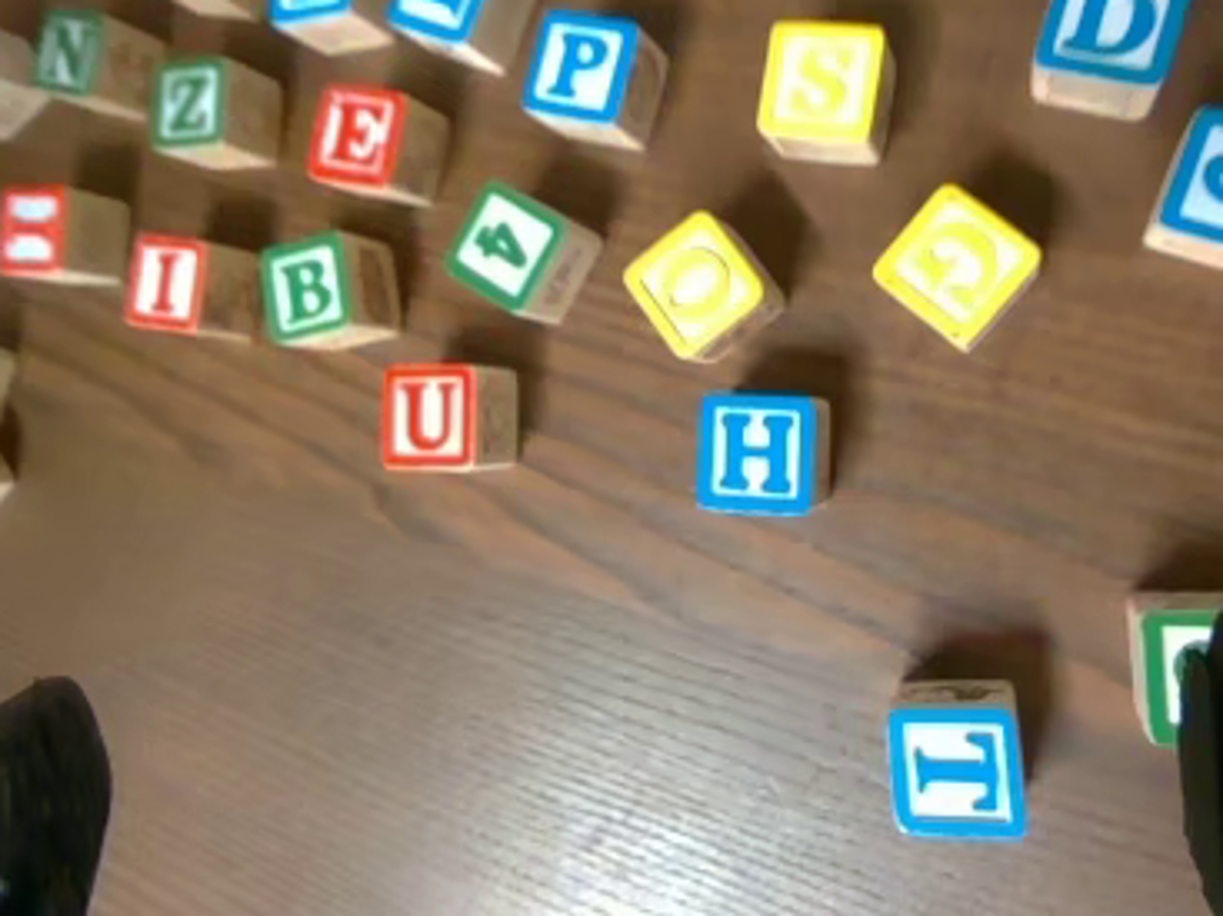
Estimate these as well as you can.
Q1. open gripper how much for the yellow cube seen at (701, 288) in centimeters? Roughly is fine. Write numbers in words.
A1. Three centimetres.

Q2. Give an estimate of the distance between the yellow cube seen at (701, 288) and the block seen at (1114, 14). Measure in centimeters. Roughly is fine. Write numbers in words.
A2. Twelve centimetres.

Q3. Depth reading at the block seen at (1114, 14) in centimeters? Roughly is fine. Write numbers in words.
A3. Twenty-six centimetres.

